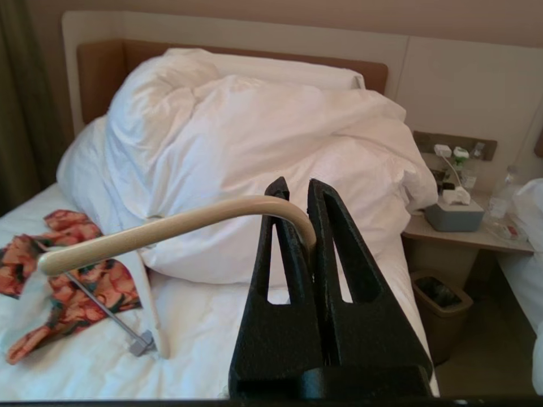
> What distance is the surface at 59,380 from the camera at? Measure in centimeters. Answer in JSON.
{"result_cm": 64.3}
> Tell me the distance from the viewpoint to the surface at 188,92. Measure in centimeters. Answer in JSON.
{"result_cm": 98.3}
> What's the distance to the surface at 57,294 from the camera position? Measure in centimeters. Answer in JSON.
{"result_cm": 77.4}
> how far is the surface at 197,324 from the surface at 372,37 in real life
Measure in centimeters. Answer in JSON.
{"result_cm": 123.5}
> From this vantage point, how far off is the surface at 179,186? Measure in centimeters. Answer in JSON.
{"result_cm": 84.8}
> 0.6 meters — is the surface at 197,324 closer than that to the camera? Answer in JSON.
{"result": false}
